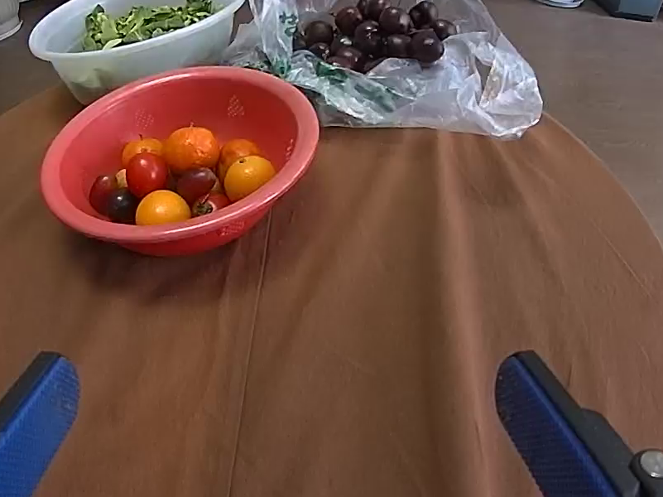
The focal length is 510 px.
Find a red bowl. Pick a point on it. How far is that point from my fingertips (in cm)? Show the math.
Where the fingertips would meet: pixel (290, 351), depth ≈ 12.9 cm
Red bowl: pixel (231, 100), depth ≈ 40.4 cm
Ahead = object depth − fingertip depth = 40.4 − 12.9 = 27.5 cm
Right of the fingertips ≈ -4.5 cm
Down from the fingertips ≈ -12.6 cm
Straight-line distance = √(ahead² + right² + down²) = √(27.5² + (-4.5)² + (-12.6)²) = 30.6 cm
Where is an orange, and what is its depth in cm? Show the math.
Pixel: (249, 171)
Opposite edges: (224, 189), (268, 160)
Apparent size = √((268 − 224)² + (189 − 160)²) = 53 px
Physical size ≈ 3.4 cm
Distance from the camera = focal length × physical size ÷ apparent size = 510 × 3.4 ÷ 53 = 32.7 cm
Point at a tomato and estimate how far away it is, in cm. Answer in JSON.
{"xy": [148, 171], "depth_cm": 33.6}
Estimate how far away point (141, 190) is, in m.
0.34
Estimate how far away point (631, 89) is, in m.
1.33
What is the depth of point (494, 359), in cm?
25.7
